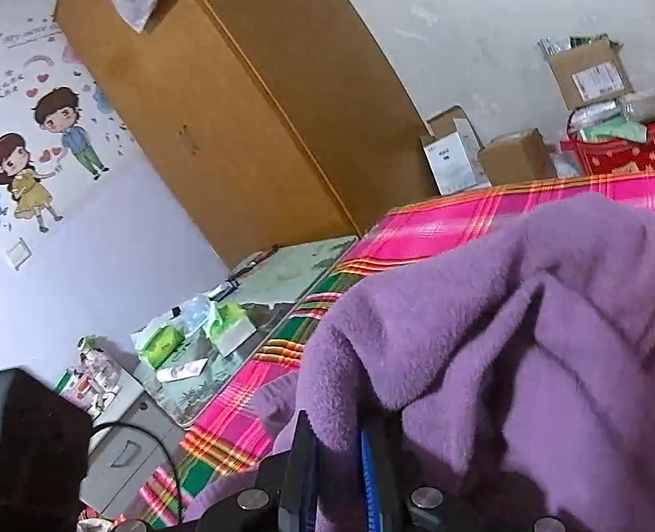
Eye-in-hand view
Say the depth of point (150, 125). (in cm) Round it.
133

